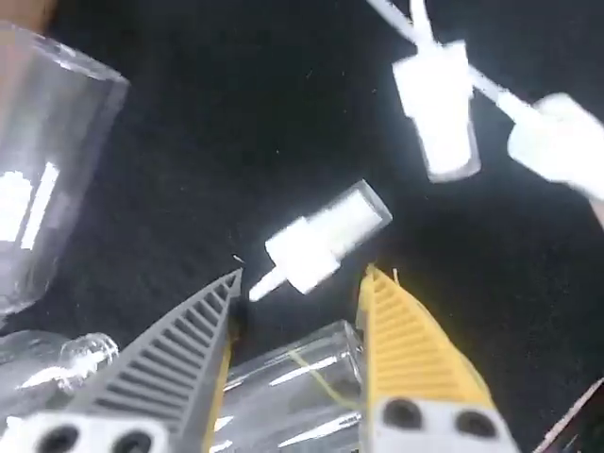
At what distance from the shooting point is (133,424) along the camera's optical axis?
7.3 centimetres

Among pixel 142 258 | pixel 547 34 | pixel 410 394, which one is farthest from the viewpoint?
pixel 142 258

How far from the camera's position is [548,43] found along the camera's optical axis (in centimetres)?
15.3

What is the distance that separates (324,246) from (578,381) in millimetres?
111

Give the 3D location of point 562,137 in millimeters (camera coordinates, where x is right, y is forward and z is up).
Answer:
(96, 153, 30)

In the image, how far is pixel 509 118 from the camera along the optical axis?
157 millimetres

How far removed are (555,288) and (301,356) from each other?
3.95 inches

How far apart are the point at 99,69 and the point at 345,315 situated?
0.453ft

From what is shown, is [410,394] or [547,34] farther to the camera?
[547,34]

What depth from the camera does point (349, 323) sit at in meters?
0.17

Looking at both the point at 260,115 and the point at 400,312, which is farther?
the point at 260,115

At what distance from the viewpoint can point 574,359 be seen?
164mm

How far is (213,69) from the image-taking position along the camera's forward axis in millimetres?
169

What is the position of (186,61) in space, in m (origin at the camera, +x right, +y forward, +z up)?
(-0.041, 0.170, 0.064)

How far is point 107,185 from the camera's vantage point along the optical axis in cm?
18.0

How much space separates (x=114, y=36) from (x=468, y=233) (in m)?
0.16

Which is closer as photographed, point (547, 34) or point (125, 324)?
point (547, 34)

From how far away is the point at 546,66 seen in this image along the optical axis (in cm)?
15.4

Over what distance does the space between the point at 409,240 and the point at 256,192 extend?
0.06 metres

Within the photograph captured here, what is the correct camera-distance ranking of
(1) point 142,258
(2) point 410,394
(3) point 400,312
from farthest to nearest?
1. (1) point 142,258
2. (3) point 400,312
3. (2) point 410,394

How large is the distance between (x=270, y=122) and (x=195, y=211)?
4.8 cm

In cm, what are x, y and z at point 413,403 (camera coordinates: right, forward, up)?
(2.3, 7.9, -3.3)

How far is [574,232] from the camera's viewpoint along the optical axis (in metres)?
0.16
